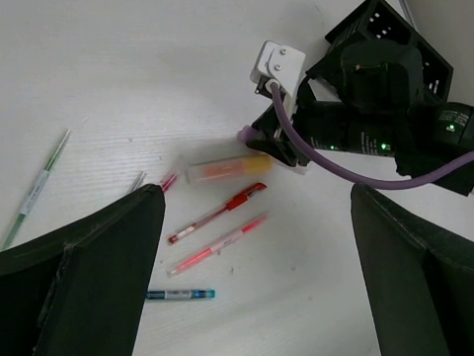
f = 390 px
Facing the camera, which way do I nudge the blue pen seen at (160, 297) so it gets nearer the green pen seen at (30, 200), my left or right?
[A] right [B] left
A
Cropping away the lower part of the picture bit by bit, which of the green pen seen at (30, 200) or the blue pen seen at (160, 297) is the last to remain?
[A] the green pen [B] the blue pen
A
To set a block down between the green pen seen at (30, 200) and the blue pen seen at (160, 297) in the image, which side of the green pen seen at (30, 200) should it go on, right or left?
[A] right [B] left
A
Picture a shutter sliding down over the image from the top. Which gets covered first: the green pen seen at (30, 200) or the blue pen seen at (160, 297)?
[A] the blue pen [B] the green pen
B
